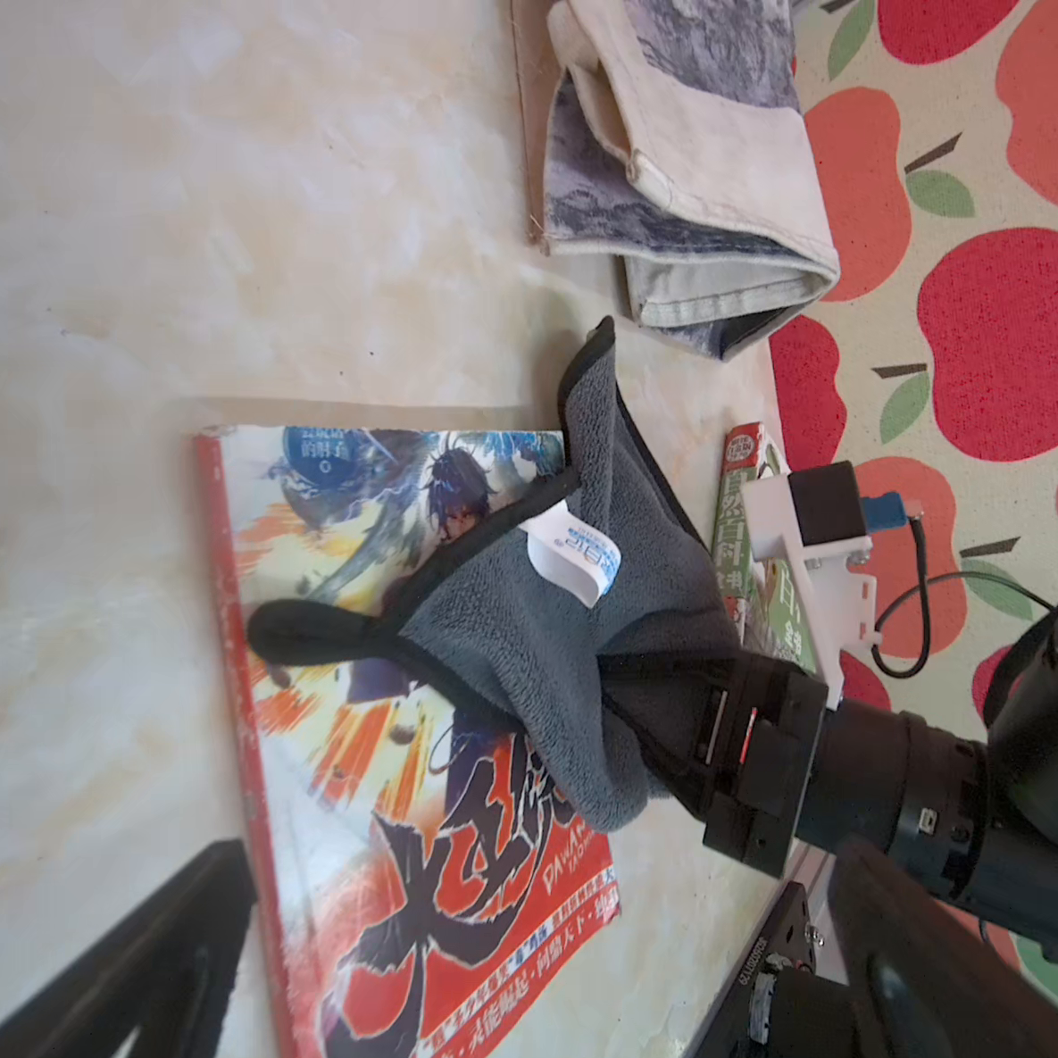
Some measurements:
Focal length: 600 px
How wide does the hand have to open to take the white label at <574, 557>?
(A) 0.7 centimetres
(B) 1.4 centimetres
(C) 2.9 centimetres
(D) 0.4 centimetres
(C) 2.9 centimetres
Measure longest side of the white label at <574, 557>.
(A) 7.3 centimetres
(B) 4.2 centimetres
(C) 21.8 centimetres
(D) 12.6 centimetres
(B) 4.2 centimetres
